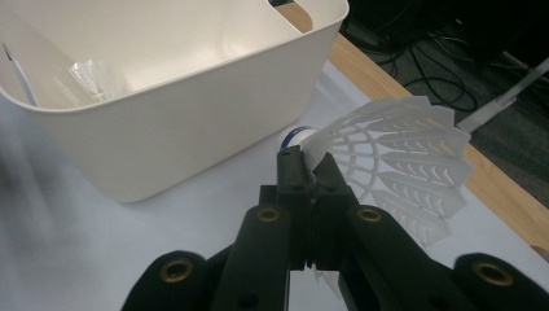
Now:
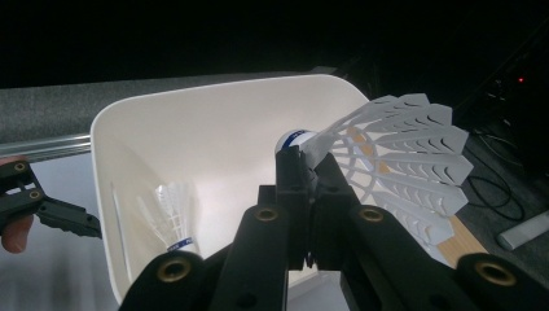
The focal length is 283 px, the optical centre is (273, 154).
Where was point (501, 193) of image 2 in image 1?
[456, 89]
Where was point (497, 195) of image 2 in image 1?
[453, 91]
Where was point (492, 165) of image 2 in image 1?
[447, 64]
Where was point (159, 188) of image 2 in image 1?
[75, 65]
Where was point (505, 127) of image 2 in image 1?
[458, 27]
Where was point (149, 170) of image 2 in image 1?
[63, 54]
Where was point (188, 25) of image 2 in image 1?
out of view
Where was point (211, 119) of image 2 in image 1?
out of view
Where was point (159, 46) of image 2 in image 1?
out of view
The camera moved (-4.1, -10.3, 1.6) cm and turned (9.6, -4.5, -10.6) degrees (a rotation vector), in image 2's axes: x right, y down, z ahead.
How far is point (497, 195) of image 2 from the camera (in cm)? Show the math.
Match in image 1: (453, 91)
Lens distortion: small
Corrected for the turn = (453, 91) rotated by (-9.6, 4.5, 10.6) degrees = (488, 174)
Shift in y = 174 - 195 = -21 px
Pixels from centre = 174 - 154 = 20 px
Depth = (focal length × move down - pixels from centre × move ahead) / shift = (283 × (-10.3) - 20 × 1.6) / (-21) = (-2914.9 - 32) / (-21) = -2946.9 / (-21) = 140.3 cm
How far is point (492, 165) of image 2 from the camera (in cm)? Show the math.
Match in image 1: (447, 64)
Lens distortion: small
Corrected for the turn = (447, 64) rotated by (-9.6, 4.5, 10.6) degrees = (483, 146)
Shift in y = 146 - 165 = -19 px
Pixels from centre = 146 - 154 = -8 px
Depth = (focal length × move down - pixels from centre × move ahead) / shift = (283 × (-10.3) - (-8) × 1.6) / (-19) = (-2914.9 - (-12.8)) / (-19) = -2902.1 / (-19) = 152.7 cm
